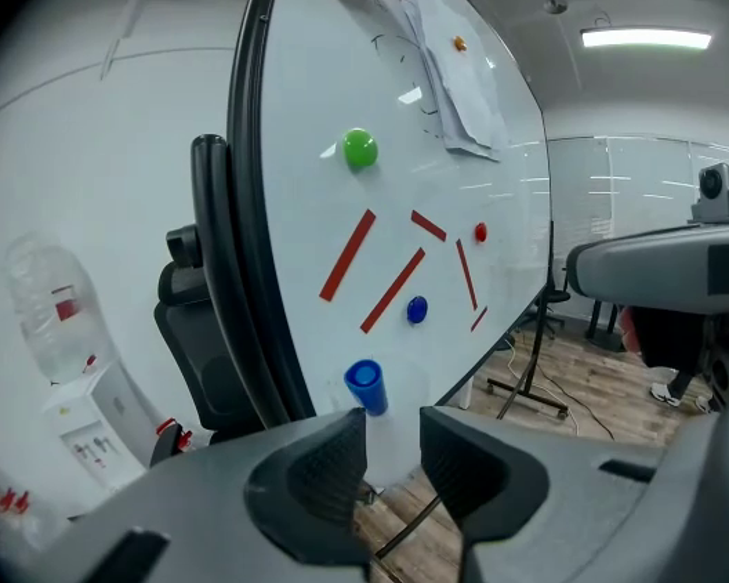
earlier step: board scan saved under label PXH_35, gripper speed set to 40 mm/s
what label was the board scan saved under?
PXH_35
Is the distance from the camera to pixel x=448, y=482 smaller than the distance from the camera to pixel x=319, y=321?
Yes.
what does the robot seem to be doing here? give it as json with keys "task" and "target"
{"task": "reaching toward an object on the whiteboard", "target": "blue cylinder"}
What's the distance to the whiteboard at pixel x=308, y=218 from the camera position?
14 cm.
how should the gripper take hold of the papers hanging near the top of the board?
gently, so they don't tear
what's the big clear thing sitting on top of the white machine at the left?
a water bottle for the dispenser
